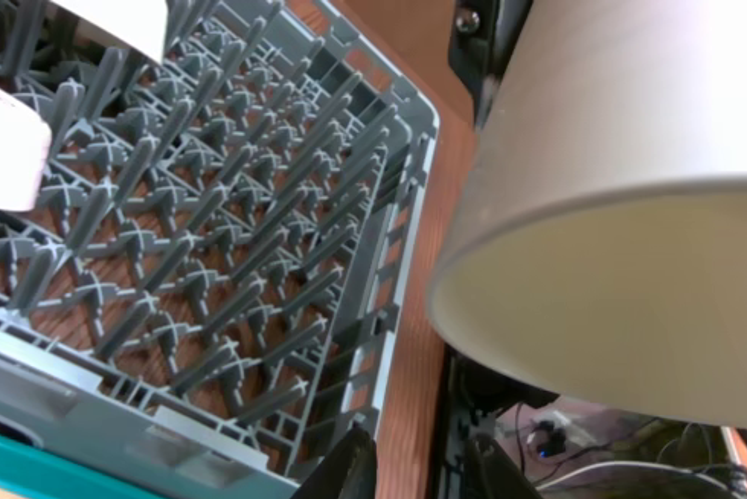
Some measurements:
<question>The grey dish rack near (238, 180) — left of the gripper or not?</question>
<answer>Yes.</answer>
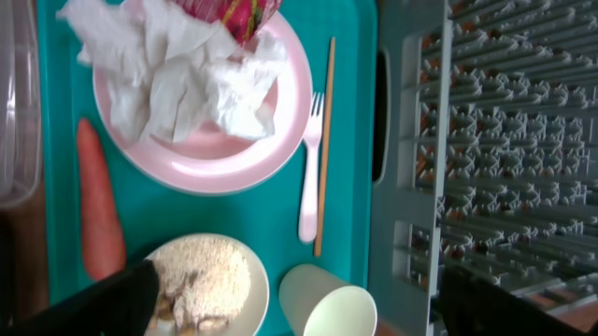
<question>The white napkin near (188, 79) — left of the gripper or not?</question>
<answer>Yes.</answer>
